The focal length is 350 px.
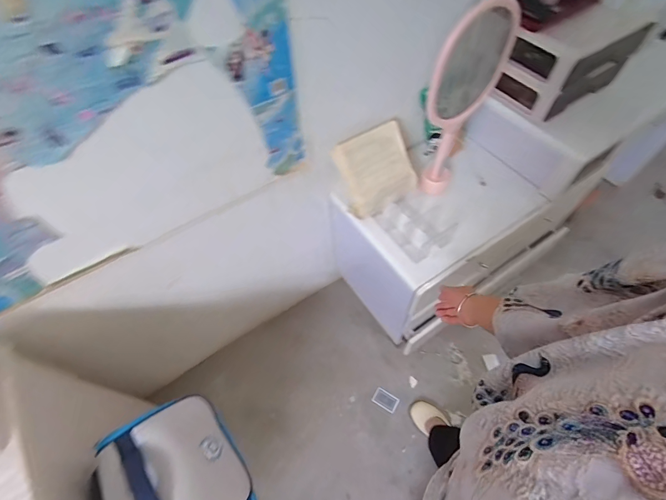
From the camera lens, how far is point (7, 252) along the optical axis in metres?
0.633

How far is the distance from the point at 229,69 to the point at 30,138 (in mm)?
331

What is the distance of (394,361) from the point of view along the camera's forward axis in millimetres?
1343

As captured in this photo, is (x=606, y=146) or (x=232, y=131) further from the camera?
(x=606, y=146)

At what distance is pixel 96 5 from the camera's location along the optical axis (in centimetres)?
47.4

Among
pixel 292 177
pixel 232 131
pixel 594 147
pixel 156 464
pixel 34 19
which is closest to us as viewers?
pixel 34 19

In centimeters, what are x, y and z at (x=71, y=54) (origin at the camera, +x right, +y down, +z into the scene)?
(-36.5, -27.3, 49.5)

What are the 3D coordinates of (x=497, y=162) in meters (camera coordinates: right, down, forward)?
(0.512, -0.272, 1.101)

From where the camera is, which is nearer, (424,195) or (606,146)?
(424,195)

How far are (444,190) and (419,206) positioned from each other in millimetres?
92

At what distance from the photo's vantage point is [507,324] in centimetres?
45.2

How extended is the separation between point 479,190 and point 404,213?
246mm

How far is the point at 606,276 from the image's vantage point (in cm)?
34.1

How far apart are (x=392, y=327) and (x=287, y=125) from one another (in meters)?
0.776

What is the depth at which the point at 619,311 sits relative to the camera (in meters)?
0.297

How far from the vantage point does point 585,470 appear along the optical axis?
0.222m

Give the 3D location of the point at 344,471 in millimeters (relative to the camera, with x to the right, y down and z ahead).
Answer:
(40, 738, 1179)

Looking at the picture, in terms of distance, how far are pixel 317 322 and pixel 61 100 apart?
1.069 m

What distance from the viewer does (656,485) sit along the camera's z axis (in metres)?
0.188

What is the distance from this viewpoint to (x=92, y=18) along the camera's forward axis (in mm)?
481

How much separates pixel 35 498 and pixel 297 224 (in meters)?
0.841

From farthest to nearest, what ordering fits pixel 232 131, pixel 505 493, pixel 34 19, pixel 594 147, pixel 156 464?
1. pixel 594 147
2. pixel 232 131
3. pixel 156 464
4. pixel 34 19
5. pixel 505 493

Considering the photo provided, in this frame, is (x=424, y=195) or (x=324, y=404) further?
(x=324, y=404)
